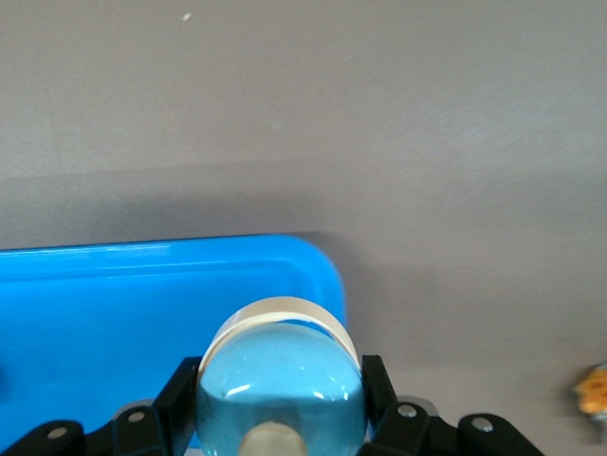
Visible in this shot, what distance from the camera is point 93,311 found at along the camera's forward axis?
0.253 metres

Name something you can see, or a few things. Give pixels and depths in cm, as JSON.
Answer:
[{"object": "translucent blue domed bell", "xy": [281, 390], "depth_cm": 11.5}]

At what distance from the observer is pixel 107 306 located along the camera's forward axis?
0.252 metres

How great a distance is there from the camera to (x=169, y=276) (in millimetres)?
246

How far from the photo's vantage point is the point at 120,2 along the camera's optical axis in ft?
0.753

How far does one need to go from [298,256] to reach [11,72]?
0.210 m

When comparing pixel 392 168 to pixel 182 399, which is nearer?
pixel 182 399

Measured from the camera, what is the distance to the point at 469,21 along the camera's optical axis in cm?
21.8

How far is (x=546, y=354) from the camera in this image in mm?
239

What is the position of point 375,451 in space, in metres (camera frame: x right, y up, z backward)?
(0.017, -0.051, -0.088)

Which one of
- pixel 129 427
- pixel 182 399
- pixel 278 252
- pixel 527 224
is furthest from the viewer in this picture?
pixel 527 224

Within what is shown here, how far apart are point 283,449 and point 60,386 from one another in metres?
0.225

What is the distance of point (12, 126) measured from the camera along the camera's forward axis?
0.243 meters

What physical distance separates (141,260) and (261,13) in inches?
6.16

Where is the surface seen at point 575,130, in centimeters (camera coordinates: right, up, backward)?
(15.7, 5.6, -22.2)

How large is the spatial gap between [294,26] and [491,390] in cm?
25.3

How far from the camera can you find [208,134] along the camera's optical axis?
0.773ft

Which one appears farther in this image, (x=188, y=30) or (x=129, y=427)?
(x=188, y=30)
